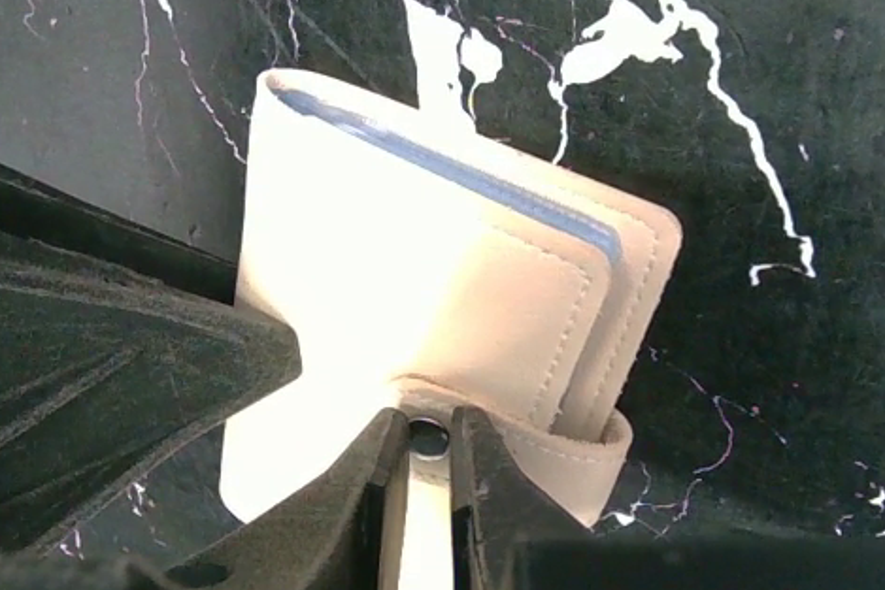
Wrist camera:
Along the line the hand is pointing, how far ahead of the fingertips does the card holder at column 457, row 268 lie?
Around 0.013 metres.

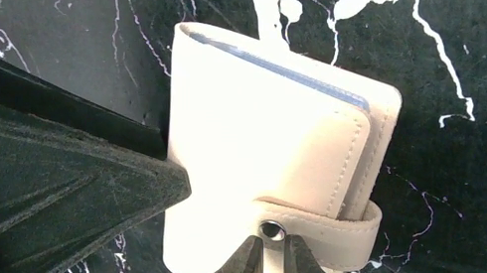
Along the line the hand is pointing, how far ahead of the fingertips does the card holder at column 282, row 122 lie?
Around 0.020 metres.

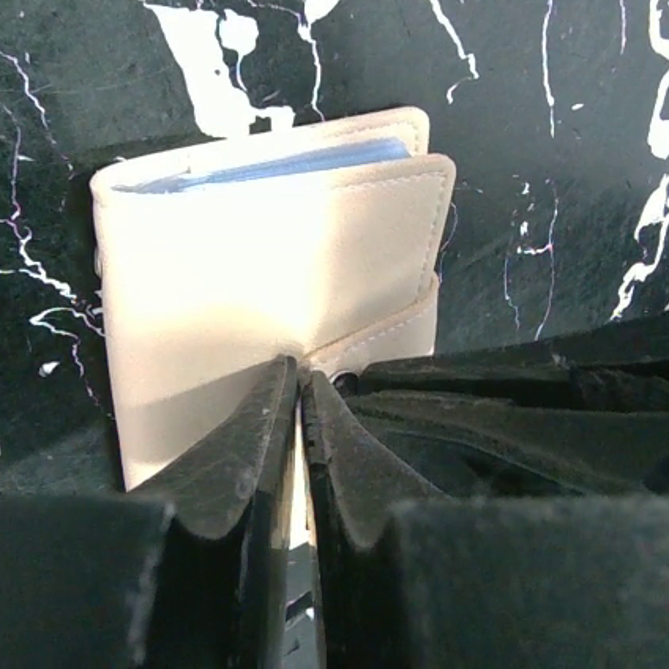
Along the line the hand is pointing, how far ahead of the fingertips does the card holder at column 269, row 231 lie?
Around 0.012 metres.

